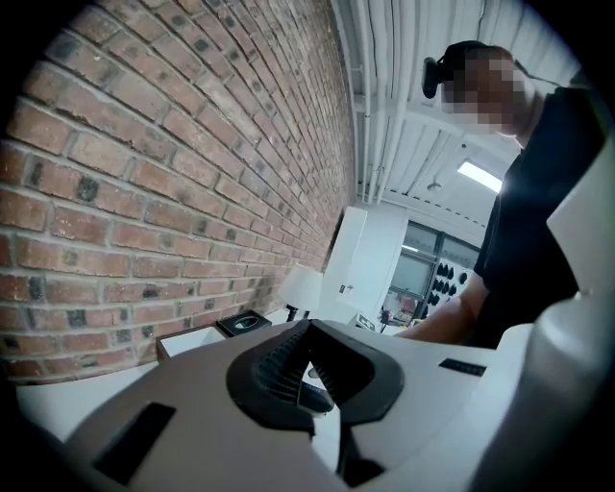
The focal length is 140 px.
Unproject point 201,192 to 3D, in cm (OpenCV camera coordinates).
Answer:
(-25.3, -12.8, 28.9)

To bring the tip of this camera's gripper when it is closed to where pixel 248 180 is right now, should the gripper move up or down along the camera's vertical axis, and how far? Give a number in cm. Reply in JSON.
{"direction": "up", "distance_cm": 25.9}

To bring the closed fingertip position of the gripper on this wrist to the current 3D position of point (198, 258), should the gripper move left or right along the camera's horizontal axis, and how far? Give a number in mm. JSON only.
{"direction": "left", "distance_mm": 298}

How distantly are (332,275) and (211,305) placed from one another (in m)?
1.459

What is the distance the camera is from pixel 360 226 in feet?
5.722

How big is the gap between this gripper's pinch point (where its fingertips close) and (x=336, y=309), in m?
1.728

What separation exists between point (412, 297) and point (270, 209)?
338.8 centimetres

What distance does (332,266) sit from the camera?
1.737 m

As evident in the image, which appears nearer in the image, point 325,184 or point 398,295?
point 325,184

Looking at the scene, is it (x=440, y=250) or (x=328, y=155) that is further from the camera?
(x=440, y=250)

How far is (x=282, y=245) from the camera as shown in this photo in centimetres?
73.3

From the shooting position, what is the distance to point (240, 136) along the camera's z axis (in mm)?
320

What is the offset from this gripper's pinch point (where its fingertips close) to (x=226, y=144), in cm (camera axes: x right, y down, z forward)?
(-21.3, -31.2, 18.5)

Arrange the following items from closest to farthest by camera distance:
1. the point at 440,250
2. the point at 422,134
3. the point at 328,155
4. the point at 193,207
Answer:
the point at 193,207, the point at 328,155, the point at 422,134, the point at 440,250

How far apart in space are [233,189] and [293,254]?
0.581 meters

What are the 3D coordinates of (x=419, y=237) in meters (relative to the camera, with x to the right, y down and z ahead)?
(2.552, -0.191, 2.801)

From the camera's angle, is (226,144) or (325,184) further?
(325,184)

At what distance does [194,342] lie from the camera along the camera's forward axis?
30.1cm

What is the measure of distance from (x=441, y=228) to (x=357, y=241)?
2605mm

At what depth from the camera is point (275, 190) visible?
0.543m

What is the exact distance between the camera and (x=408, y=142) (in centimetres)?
145.6

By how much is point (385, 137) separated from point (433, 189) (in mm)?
945

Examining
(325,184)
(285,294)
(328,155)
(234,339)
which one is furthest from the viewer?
(325,184)

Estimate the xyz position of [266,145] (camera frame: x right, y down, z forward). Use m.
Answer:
(-0.135, -0.337, 0.417)

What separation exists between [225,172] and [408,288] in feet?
11.551

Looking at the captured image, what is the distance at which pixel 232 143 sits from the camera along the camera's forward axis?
1.012 feet

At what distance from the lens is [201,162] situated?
26.0 cm
